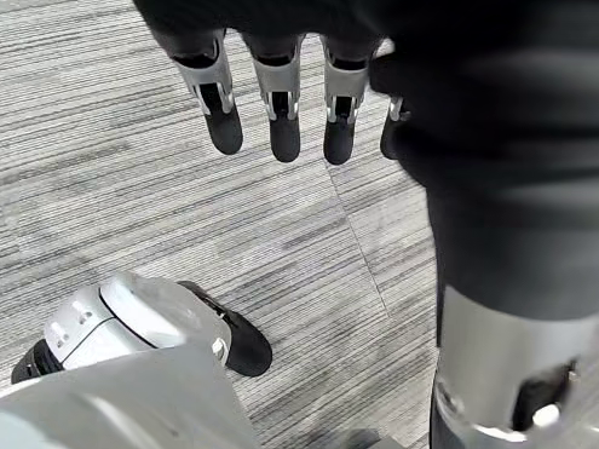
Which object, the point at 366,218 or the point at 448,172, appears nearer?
the point at 448,172

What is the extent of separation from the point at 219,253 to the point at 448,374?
0.51 m

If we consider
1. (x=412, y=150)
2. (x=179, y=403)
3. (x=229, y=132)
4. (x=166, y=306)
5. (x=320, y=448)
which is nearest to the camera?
(x=412, y=150)

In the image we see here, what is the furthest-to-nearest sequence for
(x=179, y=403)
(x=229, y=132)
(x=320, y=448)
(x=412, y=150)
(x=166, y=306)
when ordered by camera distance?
1. (x=320, y=448)
2. (x=166, y=306)
3. (x=229, y=132)
4. (x=179, y=403)
5. (x=412, y=150)

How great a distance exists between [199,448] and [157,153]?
0.49 meters

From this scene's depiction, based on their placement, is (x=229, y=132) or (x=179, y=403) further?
(x=229, y=132)

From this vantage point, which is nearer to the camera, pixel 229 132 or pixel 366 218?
pixel 229 132

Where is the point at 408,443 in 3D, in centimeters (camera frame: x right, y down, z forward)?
(17.6, 35.4, 59.2)

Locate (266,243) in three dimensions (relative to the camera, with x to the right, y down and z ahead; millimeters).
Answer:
(-48, 30, 574)

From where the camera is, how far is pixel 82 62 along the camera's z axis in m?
0.55

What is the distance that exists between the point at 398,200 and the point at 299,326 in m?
0.27

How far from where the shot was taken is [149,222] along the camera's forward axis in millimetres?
543

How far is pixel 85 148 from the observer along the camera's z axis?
535 millimetres

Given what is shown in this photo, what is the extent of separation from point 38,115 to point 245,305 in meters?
0.36

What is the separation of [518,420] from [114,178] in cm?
55.9

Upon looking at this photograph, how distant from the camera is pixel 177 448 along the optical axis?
0.11 metres

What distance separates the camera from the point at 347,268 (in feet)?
1.97

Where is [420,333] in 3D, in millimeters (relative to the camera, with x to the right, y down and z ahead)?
(206, 187, 625)

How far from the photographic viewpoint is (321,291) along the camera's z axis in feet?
1.92

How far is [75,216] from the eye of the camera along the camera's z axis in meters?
0.52

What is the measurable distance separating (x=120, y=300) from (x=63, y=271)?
13.45 inches

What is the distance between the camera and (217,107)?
0.514 feet

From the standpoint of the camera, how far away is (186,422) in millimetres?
126
